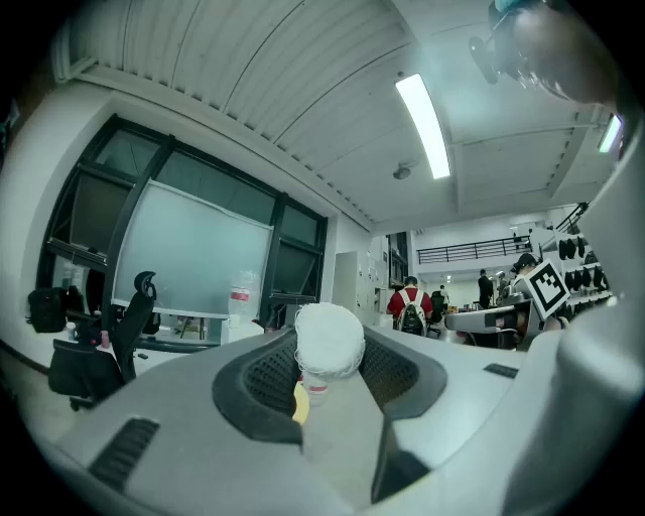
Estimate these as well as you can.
The image puts the surface at [304, 149] at a depth of one hundred sixty-four centimetres.
The front-to-back separation from the surface at [414, 149] back to the surface at [347, 241] is one hundred twenty-four centimetres.
The distance between the lens and the surface at [350, 269] is two hundred nine centimetres.
The straight-line distance between the surface at [347, 241] and the surface at [304, 149] is one hundred fifty-eight centimetres.
In camera coordinates, the surface at [208, 240] has a depth of one hundred thirty-seven centimetres.
The camera is separated from the surface at [328, 155] by one hundred seventy centimetres.
From the lens, the surface at [419, 194] is about two hundred nine centimetres away.
